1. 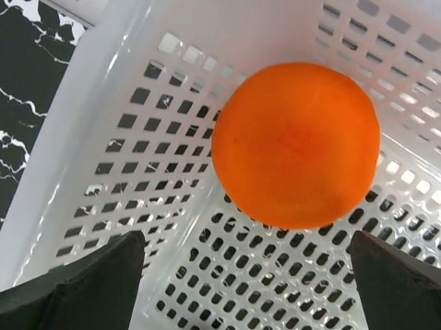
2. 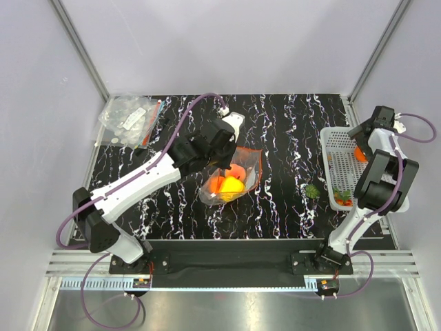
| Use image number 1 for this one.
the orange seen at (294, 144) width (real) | 70 mm. |
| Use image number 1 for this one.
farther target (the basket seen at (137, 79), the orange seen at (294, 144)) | The orange. |
